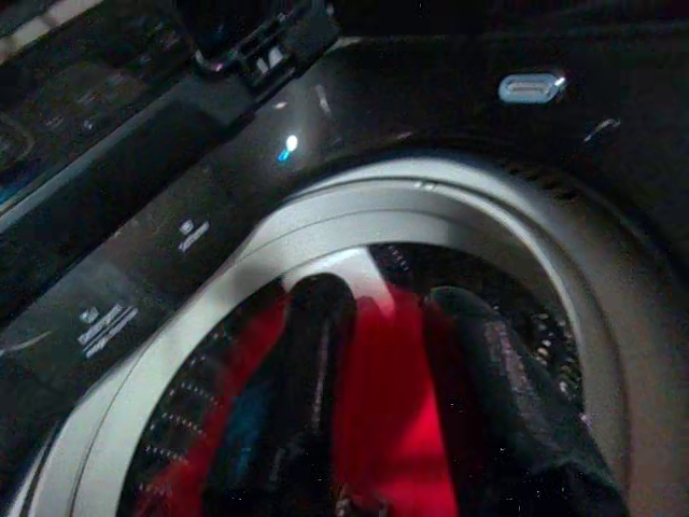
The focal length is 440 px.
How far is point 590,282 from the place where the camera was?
0.861ft

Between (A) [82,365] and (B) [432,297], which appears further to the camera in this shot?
(A) [82,365]

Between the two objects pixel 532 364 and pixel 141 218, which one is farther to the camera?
pixel 141 218

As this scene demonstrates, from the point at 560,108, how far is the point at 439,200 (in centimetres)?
11.0

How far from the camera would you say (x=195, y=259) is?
1.349 ft

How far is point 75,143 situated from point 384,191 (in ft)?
0.783

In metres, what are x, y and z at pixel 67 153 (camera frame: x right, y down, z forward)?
(-0.193, -0.072, 0.299)

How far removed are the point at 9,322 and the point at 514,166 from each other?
15.43 inches

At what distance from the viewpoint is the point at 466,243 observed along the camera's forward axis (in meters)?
0.364

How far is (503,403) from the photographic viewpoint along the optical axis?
62mm

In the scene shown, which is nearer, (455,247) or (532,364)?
(532,364)

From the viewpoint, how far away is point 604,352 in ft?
0.778

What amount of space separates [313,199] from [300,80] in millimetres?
107

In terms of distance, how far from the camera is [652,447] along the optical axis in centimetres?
20.0

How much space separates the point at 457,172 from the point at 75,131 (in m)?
0.282

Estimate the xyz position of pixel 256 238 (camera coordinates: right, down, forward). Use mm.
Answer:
(-90, -19, 432)

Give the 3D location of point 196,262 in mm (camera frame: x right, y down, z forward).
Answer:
(-143, 4, 414)

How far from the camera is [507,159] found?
0.330 metres

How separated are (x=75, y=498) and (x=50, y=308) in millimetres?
181

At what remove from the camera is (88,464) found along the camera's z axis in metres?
0.396

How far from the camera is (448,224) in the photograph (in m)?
0.389
